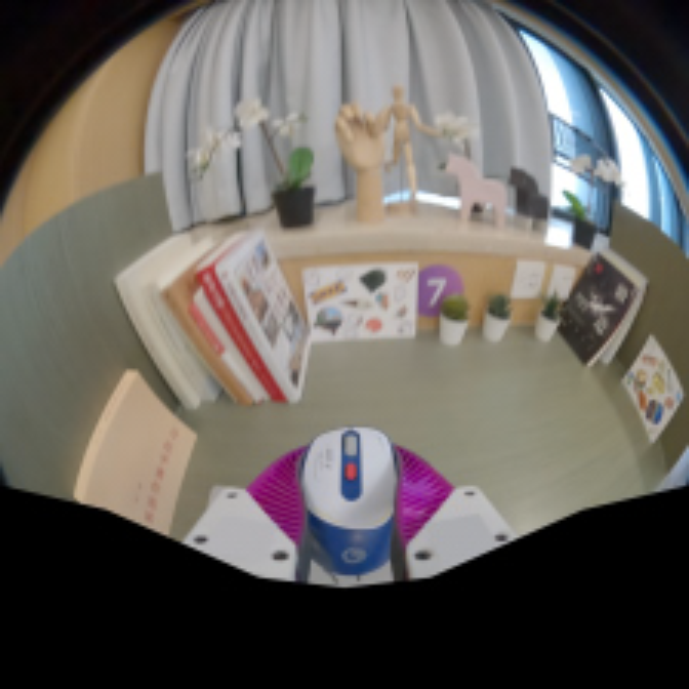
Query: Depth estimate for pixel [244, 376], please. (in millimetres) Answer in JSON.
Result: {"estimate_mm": 385}
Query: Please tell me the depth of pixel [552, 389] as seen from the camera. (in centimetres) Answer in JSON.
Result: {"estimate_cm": 38.7}
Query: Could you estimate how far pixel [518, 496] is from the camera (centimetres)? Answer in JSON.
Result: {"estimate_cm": 25.5}
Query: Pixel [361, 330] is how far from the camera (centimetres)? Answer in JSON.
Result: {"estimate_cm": 52.8}
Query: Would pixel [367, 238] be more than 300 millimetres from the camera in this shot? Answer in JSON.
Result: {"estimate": true}
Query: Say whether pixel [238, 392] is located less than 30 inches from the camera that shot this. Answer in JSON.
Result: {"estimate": true}
